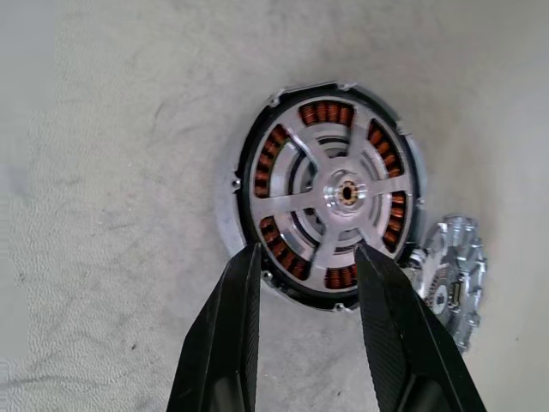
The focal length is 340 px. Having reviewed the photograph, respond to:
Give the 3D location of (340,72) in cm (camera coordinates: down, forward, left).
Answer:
(-7.2, 18.6, -3.8)

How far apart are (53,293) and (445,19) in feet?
0.914

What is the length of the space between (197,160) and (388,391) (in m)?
0.111

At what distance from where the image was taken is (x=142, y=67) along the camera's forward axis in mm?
139

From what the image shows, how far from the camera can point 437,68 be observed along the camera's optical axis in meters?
0.225

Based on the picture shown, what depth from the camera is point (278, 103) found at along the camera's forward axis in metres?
0.129

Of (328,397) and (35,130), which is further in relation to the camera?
(328,397)

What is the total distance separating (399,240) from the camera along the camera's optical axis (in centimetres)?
14.4

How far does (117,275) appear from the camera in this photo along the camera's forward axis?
12.8 centimetres

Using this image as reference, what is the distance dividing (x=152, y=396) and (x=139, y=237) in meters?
0.061

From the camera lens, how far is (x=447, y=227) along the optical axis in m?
0.199

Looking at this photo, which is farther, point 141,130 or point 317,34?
point 317,34

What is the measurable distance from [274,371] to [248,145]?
0.101 meters

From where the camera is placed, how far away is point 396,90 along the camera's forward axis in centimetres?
20.4

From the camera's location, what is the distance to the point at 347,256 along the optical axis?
0.134m

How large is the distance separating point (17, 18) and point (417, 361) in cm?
16.2

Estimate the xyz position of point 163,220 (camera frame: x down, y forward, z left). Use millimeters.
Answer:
(6, 137, 43)

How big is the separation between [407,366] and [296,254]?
69 millimetres

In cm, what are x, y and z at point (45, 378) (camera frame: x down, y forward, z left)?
(6.0, 11.5, 7.7)

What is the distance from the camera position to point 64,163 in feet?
0.406
